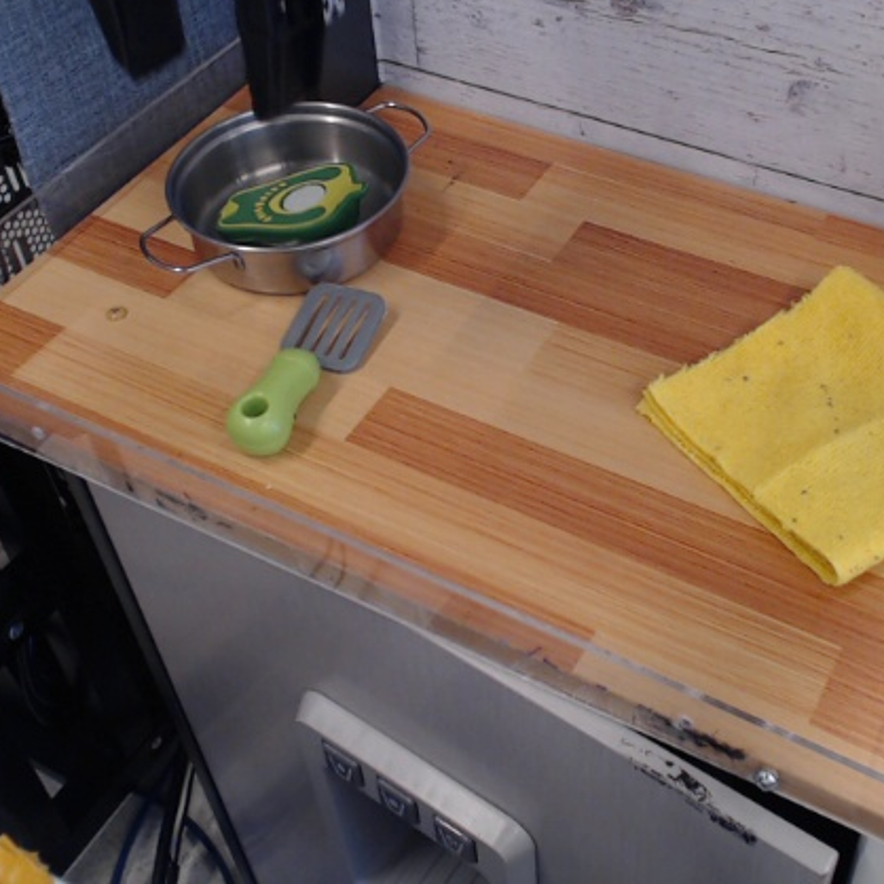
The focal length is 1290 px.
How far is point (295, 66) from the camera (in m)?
0.411
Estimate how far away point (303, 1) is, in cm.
38.1
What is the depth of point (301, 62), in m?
0.413
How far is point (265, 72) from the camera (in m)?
0.395
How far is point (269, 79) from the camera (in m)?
0.396
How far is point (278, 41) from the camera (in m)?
0.386
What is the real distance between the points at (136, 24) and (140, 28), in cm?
0.3
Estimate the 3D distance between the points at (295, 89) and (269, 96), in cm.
1.6
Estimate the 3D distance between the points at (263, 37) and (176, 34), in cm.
7.1
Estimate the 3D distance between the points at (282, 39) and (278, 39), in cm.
0.2
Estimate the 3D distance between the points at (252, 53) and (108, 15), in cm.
5.9
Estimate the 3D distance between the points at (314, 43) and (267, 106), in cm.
2.6
